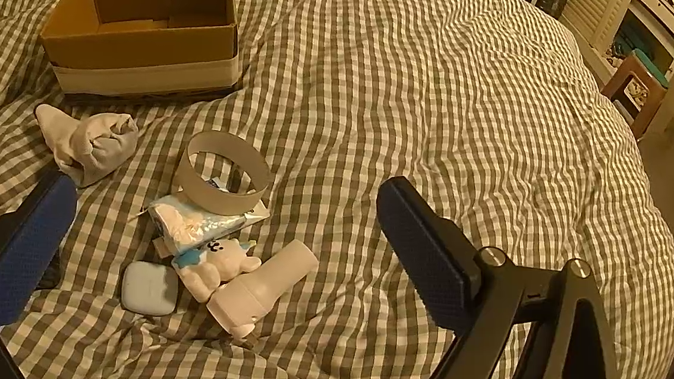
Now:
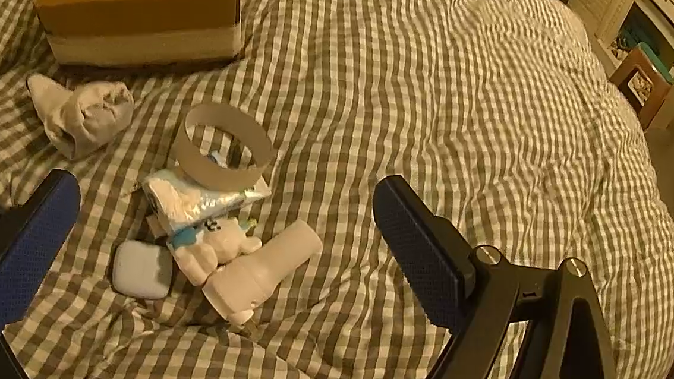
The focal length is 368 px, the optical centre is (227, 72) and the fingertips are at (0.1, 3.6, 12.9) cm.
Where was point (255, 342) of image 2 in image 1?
[257, 354]
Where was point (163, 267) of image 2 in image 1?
[169, 285]
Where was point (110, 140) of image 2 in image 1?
[117, 168]
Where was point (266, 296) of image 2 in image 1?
[266, 311]
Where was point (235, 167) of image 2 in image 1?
[235, 192]
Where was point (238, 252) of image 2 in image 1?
[239, 271]
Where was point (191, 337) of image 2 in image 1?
[196, 350]
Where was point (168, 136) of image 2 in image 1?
[171, 163]
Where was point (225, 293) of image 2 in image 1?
[228, 308]
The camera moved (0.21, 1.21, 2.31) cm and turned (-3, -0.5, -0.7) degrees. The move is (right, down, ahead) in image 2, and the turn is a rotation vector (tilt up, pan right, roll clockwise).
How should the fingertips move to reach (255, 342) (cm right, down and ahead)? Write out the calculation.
Match in image 1: (257, 354)
Lens distortion: too large to triangulate
Depth ~ 26.1 cm
Right of the camera ~ 2.5 cm
Down from the camera ~ 24.0 cm
From the fingertips = (right, down, depth) - fingertips = (2.5, 24.0, 26.1) - (0.1, 3.6, 12.9) = (2.4, 20.4, 13.2) cm
Between the fingers? no
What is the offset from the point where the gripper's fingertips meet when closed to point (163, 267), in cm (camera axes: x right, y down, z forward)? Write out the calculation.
Match in image 1: (169, 285)
Lens distortion: too large to triangulate
Depth ~ 29.0 cm
Right of the camera ~ -5.7 cm
Down from the camera ~ 17.3 cm
From the fingertips = (right, down, depth) - fingertips = (-5.7, 17.3, 29.0) - (0.1, 3.6, 12.9) = (-5.8, 13.7, 16.1) cm
Between the fingers? no
